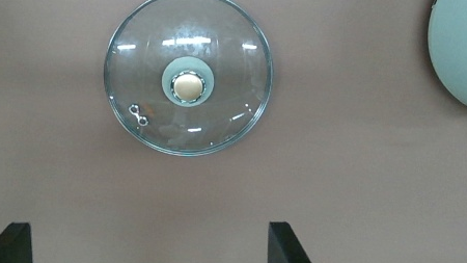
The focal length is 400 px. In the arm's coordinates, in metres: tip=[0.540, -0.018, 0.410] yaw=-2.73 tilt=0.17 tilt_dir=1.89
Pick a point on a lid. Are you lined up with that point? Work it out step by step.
Lid: pixel (188, 64)
Spot straight below the gripper: (173, 48)
Error right in the picture ~ 0.020 m
Error up in the picture ~ -0.016 m
Picture right, in the arm's axes = (cos(yaw), sin(yaw)) = (cos(-2.73), sin(-2.73)) = (-0.916, -0.400)
Picture up, in the arm's axes = (-sin(yaw), cos(yaw)) = (0.400, -0.916)
Move = error right * picture right + error up * picture up = 0.020 * (-0.916, -0.400) + (-0.016) * (0.400, -0.916) = (-0.025, 0.007) m
Goal = tip + move = (0.540, -0.018) + (-0.025, 0.007) = (0.515, -0.011) m
Length of the move = sqrt((-0.025)**2 + 0.007**2) = 0.026 m
Lined up (within 0.02 m)? 0.026 >= 0.02, so no
